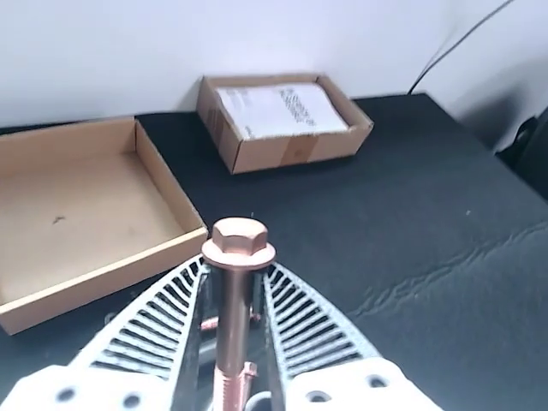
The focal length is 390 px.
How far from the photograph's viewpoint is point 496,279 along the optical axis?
16.95 inches

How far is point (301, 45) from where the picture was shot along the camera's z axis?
469 mm

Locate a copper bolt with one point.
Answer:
[233, 325]

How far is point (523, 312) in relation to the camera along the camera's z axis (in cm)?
40.9

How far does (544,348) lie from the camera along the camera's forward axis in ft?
1.266

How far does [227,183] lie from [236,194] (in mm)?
16

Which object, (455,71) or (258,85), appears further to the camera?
(455,71)

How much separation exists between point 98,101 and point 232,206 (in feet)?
0.579

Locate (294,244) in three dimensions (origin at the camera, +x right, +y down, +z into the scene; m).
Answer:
(0.027, 0.042, 0.377)

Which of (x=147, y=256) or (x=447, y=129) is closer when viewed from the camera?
(x=147, y=256)

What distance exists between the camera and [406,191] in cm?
48.4

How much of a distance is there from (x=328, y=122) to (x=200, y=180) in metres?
0.167

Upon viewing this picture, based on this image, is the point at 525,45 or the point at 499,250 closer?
the point at 499,250

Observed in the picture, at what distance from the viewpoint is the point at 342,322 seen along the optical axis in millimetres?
91

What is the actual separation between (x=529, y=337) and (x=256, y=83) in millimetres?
398

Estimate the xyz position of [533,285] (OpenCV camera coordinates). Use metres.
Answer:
(0.303, 0.096, 0.442)

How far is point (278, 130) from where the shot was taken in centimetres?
41.5

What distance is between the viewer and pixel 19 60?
1.116 feet
